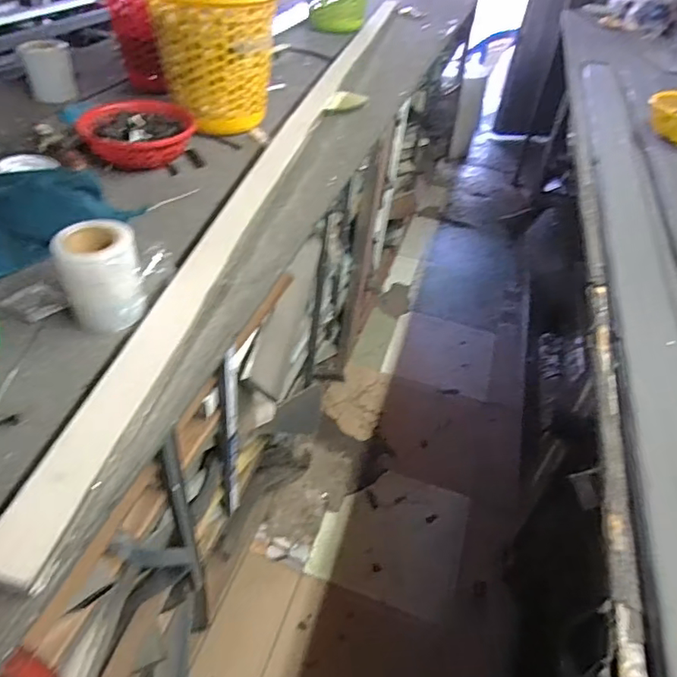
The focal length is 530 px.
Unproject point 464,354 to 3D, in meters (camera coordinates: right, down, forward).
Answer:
(0.473, 0.057, 2.026)

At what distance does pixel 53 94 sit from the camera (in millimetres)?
1065

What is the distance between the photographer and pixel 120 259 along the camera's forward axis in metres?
0.58

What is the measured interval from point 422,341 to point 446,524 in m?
0.78

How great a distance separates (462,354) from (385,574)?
87.1cm

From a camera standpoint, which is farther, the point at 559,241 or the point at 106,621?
the point at 559,241

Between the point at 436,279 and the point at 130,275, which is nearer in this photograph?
the point at 130,275

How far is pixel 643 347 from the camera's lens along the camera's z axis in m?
0.80

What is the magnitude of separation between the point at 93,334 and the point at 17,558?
0.877 feet

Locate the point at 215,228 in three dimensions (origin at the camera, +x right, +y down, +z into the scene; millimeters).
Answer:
(-170, -152, 727)

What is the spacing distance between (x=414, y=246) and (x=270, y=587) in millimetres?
1725

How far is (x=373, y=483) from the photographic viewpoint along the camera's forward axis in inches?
62.55

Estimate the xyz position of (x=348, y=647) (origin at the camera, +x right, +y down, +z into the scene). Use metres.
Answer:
(0.023, 0.731, 1.279)

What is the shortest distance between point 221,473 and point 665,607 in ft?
2.16

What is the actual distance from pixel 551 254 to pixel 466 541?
122.3 cm

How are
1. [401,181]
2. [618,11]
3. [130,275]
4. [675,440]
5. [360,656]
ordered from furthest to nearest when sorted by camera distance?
1. [618,11]
2. [401,181]
3. [360,656]
4. [675,440]
5. [130,275]

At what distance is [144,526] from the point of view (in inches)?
27.35

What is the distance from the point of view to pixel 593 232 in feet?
3.43

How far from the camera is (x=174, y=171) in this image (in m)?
0.90

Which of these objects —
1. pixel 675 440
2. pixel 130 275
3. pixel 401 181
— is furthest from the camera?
pixel 401 181

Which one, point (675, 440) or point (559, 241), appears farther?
point (559, 241)

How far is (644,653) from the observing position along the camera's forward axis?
0.51 meters

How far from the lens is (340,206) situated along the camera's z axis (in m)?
1.17
